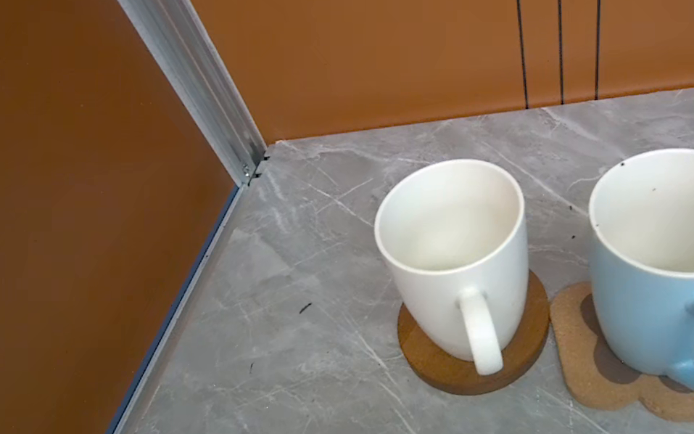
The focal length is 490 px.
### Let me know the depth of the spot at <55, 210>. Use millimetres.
439mm.

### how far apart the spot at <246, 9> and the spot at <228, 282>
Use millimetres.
260mm.

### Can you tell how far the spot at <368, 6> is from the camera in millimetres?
512mm.

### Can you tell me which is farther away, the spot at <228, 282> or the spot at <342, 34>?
The spot at <342, 34>.

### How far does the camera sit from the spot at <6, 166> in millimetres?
414mm.

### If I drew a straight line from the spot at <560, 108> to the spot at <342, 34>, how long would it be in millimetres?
232mm.

